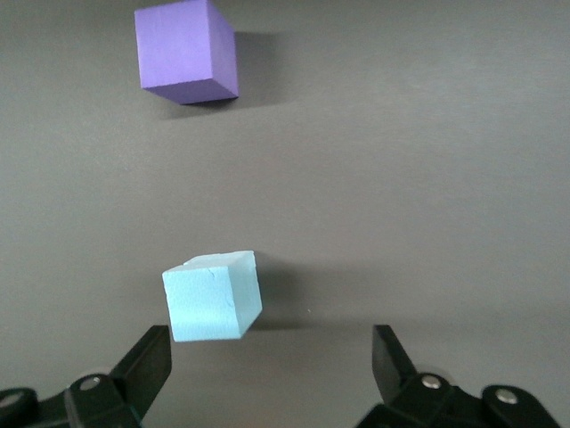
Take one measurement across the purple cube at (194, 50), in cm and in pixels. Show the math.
True size ~ 8.2 cm
Opposite edges: (138, 56), (235, 47)
Apparent size = sqrt((235 - 138)**2 + (56 - 47)**2) = 97 px
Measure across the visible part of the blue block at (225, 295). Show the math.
True size ~ 8.5 cm
Opposite edges: (167, 305), (260, 290)
Apparent size = sqrt((260 - 167)**2 + (305 - 290)**2) = 94 px
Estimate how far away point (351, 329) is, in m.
0.317
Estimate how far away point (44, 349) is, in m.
0.388
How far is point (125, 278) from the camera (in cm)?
35.9
